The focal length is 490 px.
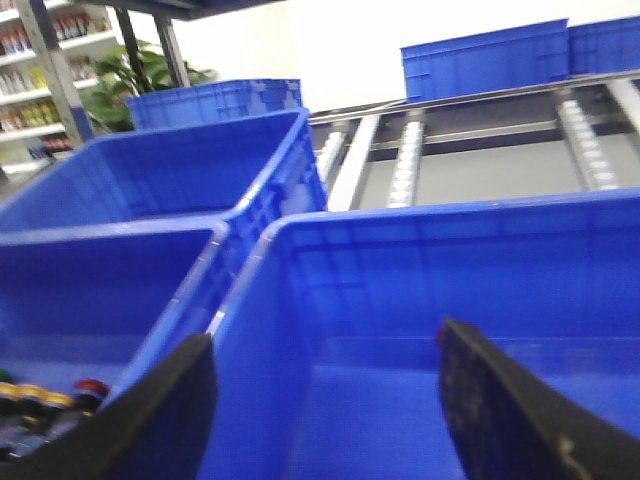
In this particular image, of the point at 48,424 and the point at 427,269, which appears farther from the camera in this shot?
the point at 48,424

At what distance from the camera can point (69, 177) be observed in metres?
0.86

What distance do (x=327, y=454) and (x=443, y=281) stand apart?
18.8cm

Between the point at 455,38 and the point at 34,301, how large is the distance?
1.10 m

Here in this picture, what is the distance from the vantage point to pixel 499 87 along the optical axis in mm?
1270

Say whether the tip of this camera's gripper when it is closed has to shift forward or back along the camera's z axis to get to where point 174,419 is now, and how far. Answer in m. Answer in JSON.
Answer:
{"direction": "back", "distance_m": 0.028}

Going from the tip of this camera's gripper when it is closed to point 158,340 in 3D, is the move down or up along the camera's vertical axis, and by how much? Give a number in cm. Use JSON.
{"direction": "down", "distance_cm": 5.4}

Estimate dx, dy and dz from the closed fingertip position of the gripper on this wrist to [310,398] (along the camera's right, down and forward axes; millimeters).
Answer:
(-14, 136, 370)

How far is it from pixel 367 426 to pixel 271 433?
3.54 inches

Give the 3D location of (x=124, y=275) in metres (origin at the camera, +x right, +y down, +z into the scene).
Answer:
(-0.237, 0.055, 0.586)

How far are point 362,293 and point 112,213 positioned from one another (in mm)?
624

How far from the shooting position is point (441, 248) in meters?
0.45

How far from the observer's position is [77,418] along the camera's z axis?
0.49 meters

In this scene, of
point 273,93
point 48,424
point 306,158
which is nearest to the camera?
point 48,424

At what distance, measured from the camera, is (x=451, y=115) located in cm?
100.5

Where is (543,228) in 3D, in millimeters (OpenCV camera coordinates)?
(183, -1, 410)

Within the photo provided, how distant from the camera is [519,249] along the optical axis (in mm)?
427

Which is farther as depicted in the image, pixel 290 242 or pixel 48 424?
pixel 48 424

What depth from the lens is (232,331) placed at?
1.237 feet

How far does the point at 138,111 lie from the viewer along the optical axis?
1.64 metres

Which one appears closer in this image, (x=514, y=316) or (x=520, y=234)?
(x=520, y=234)

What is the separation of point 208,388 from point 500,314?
1.357ft

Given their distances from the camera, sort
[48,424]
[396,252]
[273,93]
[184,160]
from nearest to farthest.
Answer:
1. [396,252]
2. [48,424]
3. [184,160]
4. [273,93]

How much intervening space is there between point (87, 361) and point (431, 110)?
770 mm

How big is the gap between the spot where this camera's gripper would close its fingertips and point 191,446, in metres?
0.04

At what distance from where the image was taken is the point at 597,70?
1.43 metres

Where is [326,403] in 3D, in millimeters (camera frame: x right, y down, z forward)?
(3, 169, 477)
